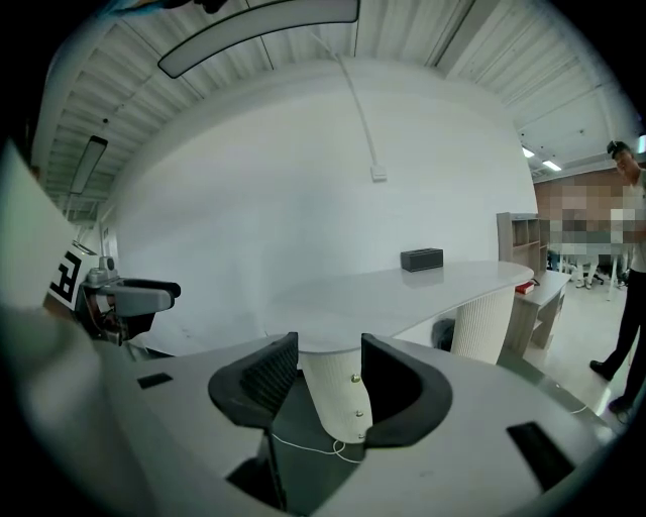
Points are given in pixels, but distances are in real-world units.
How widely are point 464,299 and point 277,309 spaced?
2.134 feet

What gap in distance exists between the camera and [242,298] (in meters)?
0.96

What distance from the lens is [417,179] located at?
0.81 metres

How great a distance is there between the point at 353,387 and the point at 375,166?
106.0 centimetres

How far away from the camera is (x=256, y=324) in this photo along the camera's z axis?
976 mm

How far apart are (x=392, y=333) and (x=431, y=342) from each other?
1010 millimetres

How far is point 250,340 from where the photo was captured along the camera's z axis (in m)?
1.00

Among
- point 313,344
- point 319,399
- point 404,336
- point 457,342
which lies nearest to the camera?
point 313,344

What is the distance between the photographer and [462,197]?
804 mm

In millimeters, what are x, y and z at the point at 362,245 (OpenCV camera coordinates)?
(221, -77, 881)

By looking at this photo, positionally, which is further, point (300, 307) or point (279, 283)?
point (279, 283)

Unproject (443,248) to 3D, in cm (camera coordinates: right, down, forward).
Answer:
(77.6, -6.6, 85.3)

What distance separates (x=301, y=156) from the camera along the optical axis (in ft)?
2.75

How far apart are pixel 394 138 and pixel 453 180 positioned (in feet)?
1.63

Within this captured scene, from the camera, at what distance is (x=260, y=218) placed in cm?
89.2

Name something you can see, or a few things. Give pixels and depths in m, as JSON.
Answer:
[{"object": "pedestal", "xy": [338, 394], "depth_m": 0.416}]

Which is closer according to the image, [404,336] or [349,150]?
[349,150]

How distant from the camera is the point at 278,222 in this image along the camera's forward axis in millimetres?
890
